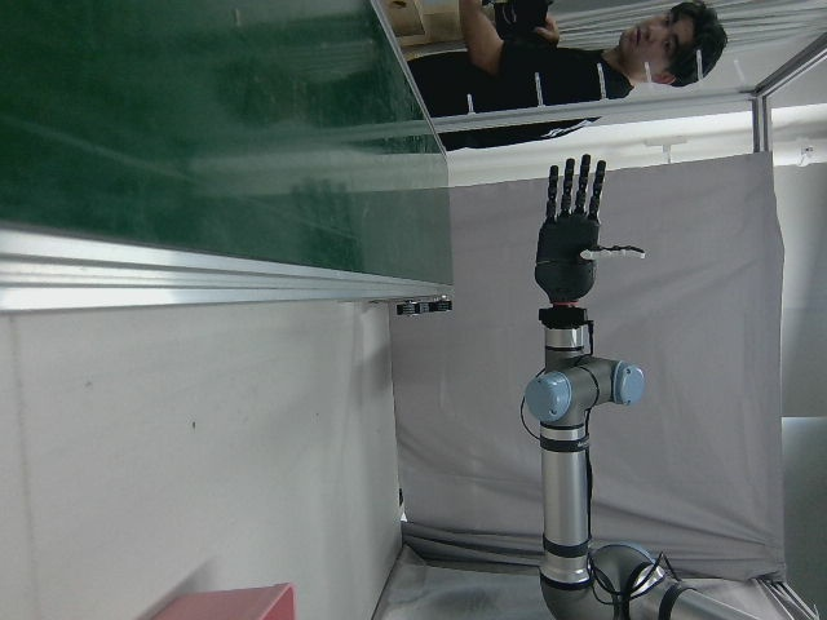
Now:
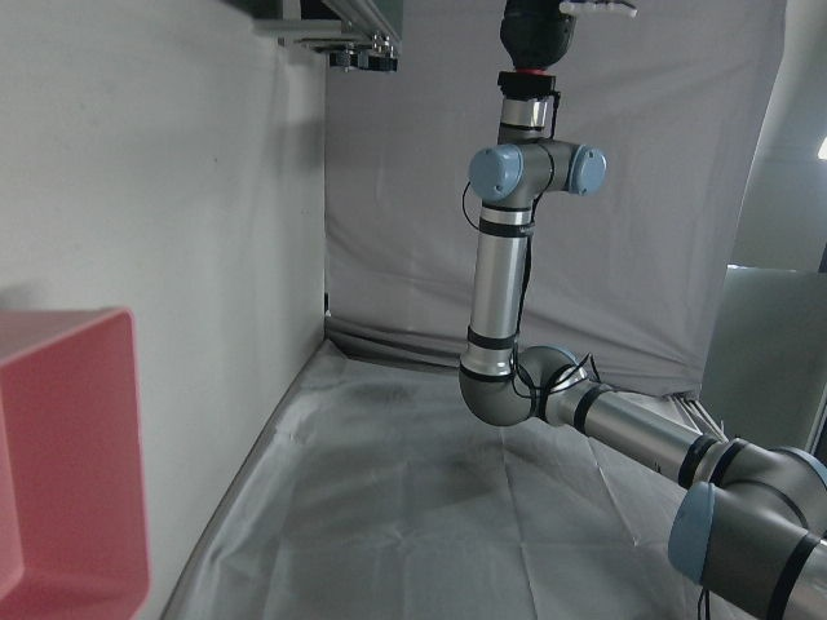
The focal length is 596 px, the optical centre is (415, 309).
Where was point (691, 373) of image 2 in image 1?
[772, 553]
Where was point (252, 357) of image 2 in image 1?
[347, 580]
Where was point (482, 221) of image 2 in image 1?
[542, 438]
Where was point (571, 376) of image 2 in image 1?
[649, 576]
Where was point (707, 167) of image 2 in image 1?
[739, 353]
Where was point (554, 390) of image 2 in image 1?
[635, 594]
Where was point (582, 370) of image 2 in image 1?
[659, 568]
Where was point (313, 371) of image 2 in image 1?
[397, 583]
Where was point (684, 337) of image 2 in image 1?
[756, 516]
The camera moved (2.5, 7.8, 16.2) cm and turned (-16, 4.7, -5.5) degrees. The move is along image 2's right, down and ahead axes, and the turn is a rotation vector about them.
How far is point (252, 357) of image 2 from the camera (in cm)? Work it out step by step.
In image 1: (347, 580)
Lens distortion: small
Corrected for the turn = (347, 580) rotated by (16, -4.7, 5.5) degrees = (288, 391)
Disparity in x = 288 − 252 = 36 px
Pixels from centre = 288 − 415 = -127 px
Depth = (focal length × move right − pixels from centre × move ahead) ÷ disparity = (596 × 2.5 − (-127) × 16.2) ÷ 36 = (1490 − (-2057.4)) ÷ 36 = 3547.4 ÷ 36 = 98.5 cm
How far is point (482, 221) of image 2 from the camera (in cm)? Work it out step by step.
In image 1: (542, 438)
Lens distortion: small
Corrected for the turn = (542, 438) rotated by (16, -4.7, 5.5) degrees = (485, 278)
Disparity in y = 278 − 221 = 57 px
Pixels from centre = 278 − 309 = -31 px
Depth = (focal length × move down − pixels from centre × move ahead) ÷ disparity = (596 × 7.8 − (-31) × 16.2) ÷ 57 = (4648.8 − (-502.2)) ÷ 57 = 5151 ÷ 57 = 90.4 cm
